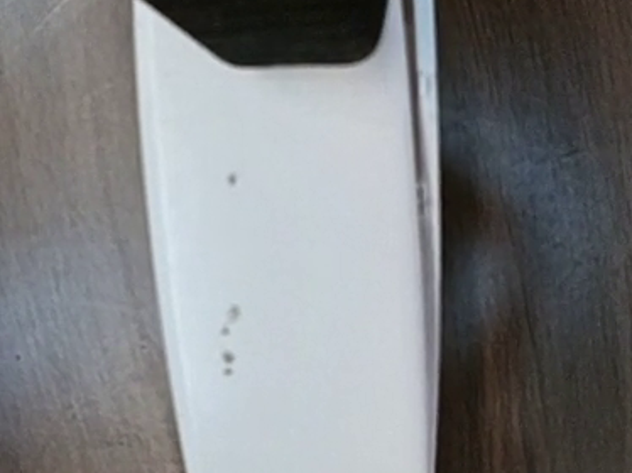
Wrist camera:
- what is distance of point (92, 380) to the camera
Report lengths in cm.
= 8.9
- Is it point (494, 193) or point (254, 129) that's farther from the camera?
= point (494, 193)
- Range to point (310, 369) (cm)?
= 6.0
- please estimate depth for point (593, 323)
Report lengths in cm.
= 8.6
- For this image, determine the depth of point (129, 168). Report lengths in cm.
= 8.4
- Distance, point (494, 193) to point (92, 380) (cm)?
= 7.2
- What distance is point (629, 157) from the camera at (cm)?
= 8.2
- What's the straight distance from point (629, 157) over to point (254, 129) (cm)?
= 6.2
